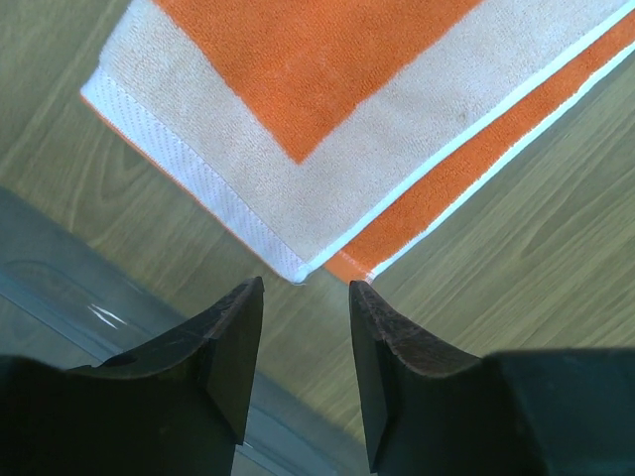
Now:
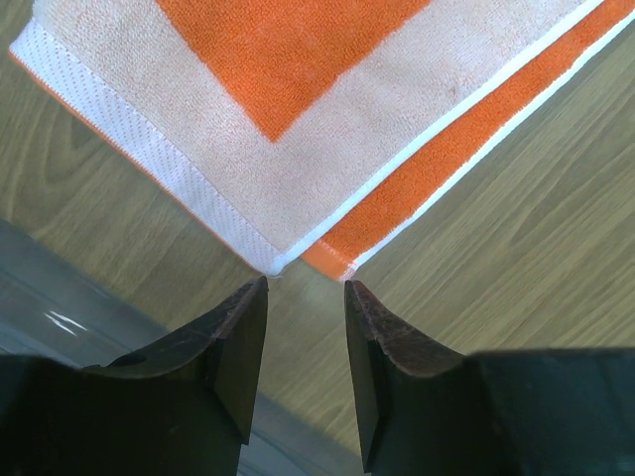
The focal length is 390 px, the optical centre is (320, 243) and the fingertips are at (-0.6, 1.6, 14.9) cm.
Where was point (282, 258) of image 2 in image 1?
[305, 267]
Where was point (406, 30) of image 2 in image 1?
[418, 62]
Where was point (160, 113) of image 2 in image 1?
[200, 141]
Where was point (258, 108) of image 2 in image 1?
[285, 134]
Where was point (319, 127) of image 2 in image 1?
[340, 150]
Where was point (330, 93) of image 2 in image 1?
[350, 120]
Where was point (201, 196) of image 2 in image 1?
[235, 212]
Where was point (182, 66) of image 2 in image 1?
[219, 100]
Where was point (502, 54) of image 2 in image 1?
[509, 81]
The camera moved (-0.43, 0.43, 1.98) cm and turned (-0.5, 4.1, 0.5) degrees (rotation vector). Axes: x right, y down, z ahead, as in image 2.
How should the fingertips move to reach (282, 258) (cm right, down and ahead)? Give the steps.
Match in image 1: (305, 267)
Lens distortion: small
With the camera's turn undone = (305, 267) rotated by (0.5, -4.1, -0.5) degrees = (277, 264)
Shift in y = 264 - 258 = 6 px, too small to triangulate
Depth by eye ≈ 20.2 cm
Right of the camera = (x - centre x) × depth / focal length = (282 - 320) × 20.2 / 390 = -2.0 cm
Down from the camera = (y - centre y) × depth / focal length = (258 - 243) × 20.2 / 390 = 0.8 cm
Offset = (right, down, depth) - fingertips = (-2.0, 0.8, 20.2) - (-0.6, 1.6, 14.9) = (-1.4, -0.8, 5.3) cm
Would closing now pinch that exact spot? no
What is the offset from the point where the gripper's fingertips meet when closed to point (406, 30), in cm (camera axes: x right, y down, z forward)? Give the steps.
Match in image 1: (418, 62)
Lens distortion: small
With the camera's turn undone = (418, 62) rotated by (0.5, -4.1, -0.5) degrees = (388, 60)
Shift in y = 60 - 30 = 30 px
Pixels from centre = 60 - 243 = -183 px
Depth = (focal length × move down - pixels from centre × move ahead) / shift = (390 × 0.43 - (-183) × 1.98) / 30 = (167.7 - (-362.34)) / 30 = 530.04 / 30 = 17.7 cm
Right of the camera ≈ 4.0 cm
Down from the camera ≈ -9.8 cm
Offset = (right, down, depth) - fingertips = (4.0, -9.8, 17.7) - (-0.6, 1.6, 14.9) = (4.6, -11.4, 2.8) cm
Would closing now pinch that exact spot? no
